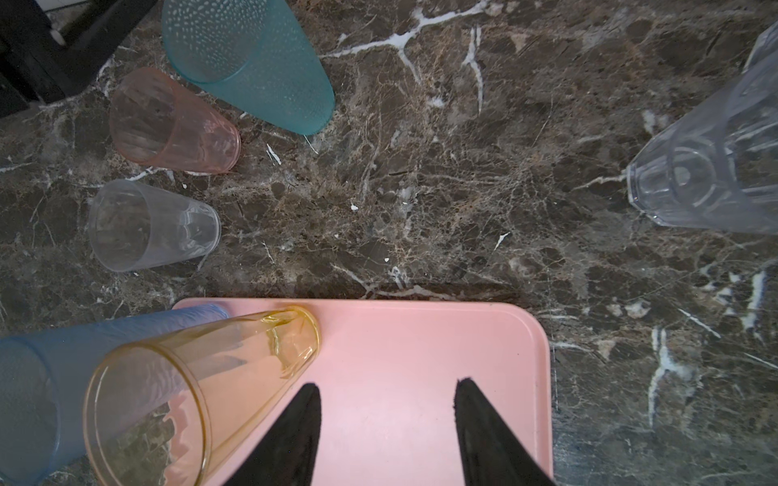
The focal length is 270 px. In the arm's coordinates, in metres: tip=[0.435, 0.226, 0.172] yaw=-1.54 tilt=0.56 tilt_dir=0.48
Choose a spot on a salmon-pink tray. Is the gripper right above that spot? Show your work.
Salmon-pink tray: at (420, 336)
Spot straight below the gripper: (430, 308)
Offset right in the image ≈ -0.009 m
Offset up in the image ≈ -0.025 m
Image right, in the arm's axes = (cos(yaw), sin(yaw)) = (cos(-1.54), sin(-1.54)) = (0.031, -1.000)
Image up, in the arm's axes = (-sin(yaw), cos(yaw)) = (1.000, 0.031)
Move = offset right × image right + offset up × image up = -0.009 × (0.031, -1.000) + (-0.025) × (1.000, 0.031) = (-0.025, 0.008) m
Goal = tip + move = (0.435, 0.226) + (-0.025, 0.008) = (0.410, 0.234) m
Distance to move = √((-0.025)² + 0.008²) = 0.026 m
Lined up (within 0.02 m)? 0.026 ≥ 0.02, so no
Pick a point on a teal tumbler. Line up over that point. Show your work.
Teal tumbler: at (252, 63)
Spot straight below the gripper: (430, 308)
Offset right in the image ≈ -0.100 m
Offset up in the image ≈ 0.158 m
Image right, in the arm's axes = (cos(yaw), sin(yaw)) = (cos(-1.54), sin(-1.54)) = (0.031, -1.000)
Image up, in the arm's axes = (-sin(yaw), cos(yaw)) = (1.000, 0.031)
Move = offset right × image right + offset up × image up = -0.100 × (0.031, -1.000) + 0.158 × (1.000, 0.031) = (0.155, 0.105) m
Goal = tip + move = (0.435, 0.226) + (0.155, 0.105) = (0.590, 0.331) m
Distance to move = √(0.155² + 0.105²) = 0.187 m
Already lined up (within 0.02 m)? 0.187 ≥ 0.02, so no
